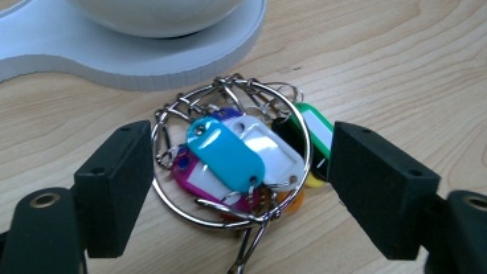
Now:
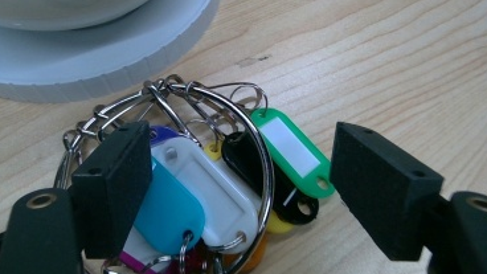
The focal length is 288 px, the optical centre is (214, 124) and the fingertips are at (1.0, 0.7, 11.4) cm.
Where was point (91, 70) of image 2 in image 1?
[175, 68]
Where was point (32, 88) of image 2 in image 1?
[132, 77]
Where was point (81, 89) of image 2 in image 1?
[166, 81]
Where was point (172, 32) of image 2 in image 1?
[233, 44]
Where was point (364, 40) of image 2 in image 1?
[373, 59]
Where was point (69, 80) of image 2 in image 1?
[160, 73]
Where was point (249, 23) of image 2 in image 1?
[286, 42]
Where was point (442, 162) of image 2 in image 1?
[432, 148]
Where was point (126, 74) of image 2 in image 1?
[198, 73]
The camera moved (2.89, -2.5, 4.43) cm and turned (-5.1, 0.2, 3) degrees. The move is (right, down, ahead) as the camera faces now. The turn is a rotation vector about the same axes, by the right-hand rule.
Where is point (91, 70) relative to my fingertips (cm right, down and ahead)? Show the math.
Match in image 1: (175, 68)
Lens distortion: small
Corrected for the turn = (175, 68) rotated by (5.1, -0.2, -3) degrees = (170, 43)
Parallax in x = 170 - 91 = 79 px
Pixels from centre = 170 - 214 = -44 px
Depth = (focal length × move right - pixels from centre × move ahead) / parallax = (288 × 2.89 - (-44) × 4.43) / 79 = (832.32 - (-194.92)) / 79 = 1027.24 / 79 = 13.0 cm
Right of the camera = (x - centre x) × depth / focal length = (91 - 214) × 13.0 / 288 = -5.6 cm
Down from the camera = (y - centre y) × depth / focal length = (70 - 124) × 13.0 / 288 = -2.4 cm
Offset = (right, down, depth) - fingertips = (-5.6, -2.4, 13.0) - (1.0, 0.7, 11.4) = (-6.6, -3.1, 1.6) cm
Between the fingers? no
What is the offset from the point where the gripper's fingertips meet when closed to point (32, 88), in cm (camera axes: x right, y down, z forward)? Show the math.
Match in image 1: (132, 77)
Lens distortion: small
Corrected for the turn = (132, 77) rotated by (5.1, -0.2, -3) degrees = (126, 55)
Parallax in x = 126 - 32 = 94 px
Pixels from centre = 126 - 214 = -88 px
Depth = (focal length × move right - pixels from centre × move ahead) / parallax = (288 × 2.89 - (-88) × 4.43) / 94 = (832.32 - (-389.84)) / 94 = 1222.16 / 94 = 13.0 cm
Right of the camera = (x - centre x) × depth / focal length = (32 - 214) × 13.0 / 288 = -8.2 cm
Down from the camera = (y - centre y) × depth / focal length = (88 - 124) × 13.0 / 288 = -1.6 cm
Offset = (right, down, depth) - fingertips = (-8.2, -1.6, 13.0) - (1.0, 0.7, 11.4) = (-9.2, -2.3, 1.6) cm
Between the fingers? no
